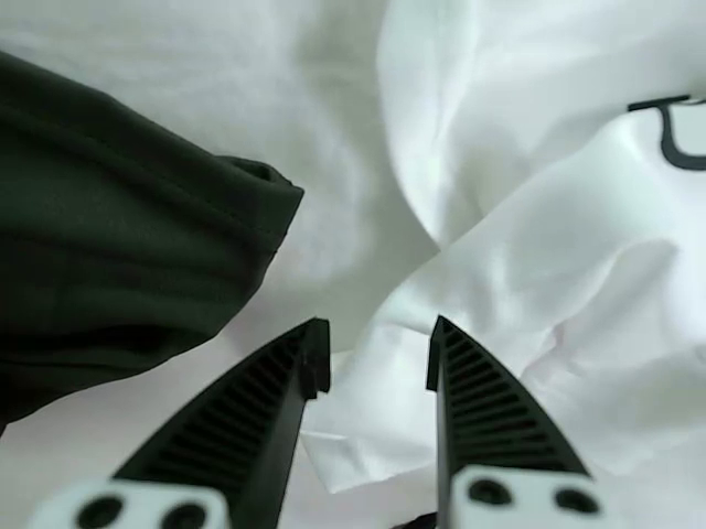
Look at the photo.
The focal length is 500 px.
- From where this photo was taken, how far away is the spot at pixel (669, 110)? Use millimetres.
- 131mm
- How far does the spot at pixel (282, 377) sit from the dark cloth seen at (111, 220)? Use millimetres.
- 60mm
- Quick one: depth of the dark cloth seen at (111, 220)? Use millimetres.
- 126mm
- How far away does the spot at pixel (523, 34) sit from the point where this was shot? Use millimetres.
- 119mm
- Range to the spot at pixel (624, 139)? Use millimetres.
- 134mm
